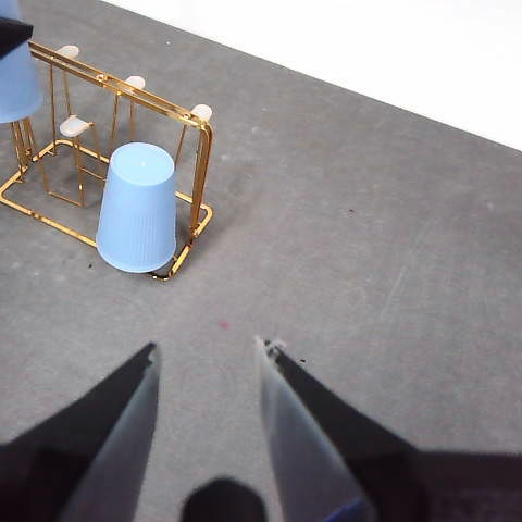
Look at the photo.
Question: Determine the physical width of the pale blue ribbed plastic cup located at <135, 238>. Report lengths in millimetres.
Answer: 67

Question: What would the pale blue ribbed plastic cup located at <135, 238> measure tip to tip? Report lengths in millimetres.
Answer: 127

